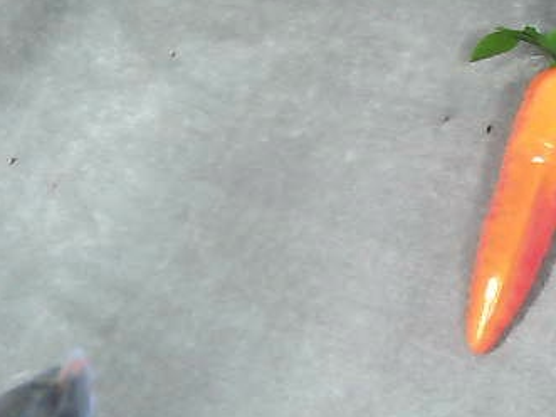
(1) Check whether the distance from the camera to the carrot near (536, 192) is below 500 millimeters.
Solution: yes
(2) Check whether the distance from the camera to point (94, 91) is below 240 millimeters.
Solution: no
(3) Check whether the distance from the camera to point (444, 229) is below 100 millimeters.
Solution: no
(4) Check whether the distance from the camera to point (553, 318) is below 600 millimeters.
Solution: yes
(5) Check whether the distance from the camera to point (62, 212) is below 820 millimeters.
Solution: yes
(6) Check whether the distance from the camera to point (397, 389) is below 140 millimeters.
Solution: no
